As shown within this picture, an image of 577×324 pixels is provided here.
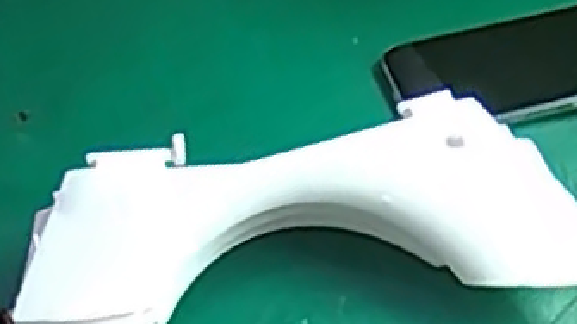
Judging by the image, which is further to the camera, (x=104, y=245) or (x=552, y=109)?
(x=552, y=109)

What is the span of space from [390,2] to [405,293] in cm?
21.3

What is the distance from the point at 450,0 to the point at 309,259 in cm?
22.1

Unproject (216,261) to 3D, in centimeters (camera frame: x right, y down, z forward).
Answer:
(-3.6, 4.9, 51.8)

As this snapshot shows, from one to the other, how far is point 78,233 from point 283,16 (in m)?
0.226

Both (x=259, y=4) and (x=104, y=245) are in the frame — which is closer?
(x=104, y=245)

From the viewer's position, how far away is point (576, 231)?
48.3cm

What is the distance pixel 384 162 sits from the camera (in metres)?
0.486

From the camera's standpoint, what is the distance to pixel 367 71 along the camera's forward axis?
621 mm

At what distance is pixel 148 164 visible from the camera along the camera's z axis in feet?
1.546

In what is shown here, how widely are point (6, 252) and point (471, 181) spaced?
23.0 centimetres

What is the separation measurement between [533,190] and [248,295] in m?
0.141

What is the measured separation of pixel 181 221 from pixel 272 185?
4.5 cm

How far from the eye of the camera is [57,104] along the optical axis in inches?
22.99

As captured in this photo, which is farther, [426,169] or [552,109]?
[552,109]

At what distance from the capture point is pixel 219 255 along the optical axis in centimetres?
51.8

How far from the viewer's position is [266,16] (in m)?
0.629

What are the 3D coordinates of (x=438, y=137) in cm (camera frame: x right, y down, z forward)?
(6.9, -1.1, 49.3)

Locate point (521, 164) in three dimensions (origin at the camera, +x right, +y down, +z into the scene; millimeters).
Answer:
(106, 1, 489)

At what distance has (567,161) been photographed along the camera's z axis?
1.837ft

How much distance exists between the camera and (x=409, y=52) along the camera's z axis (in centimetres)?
60.9
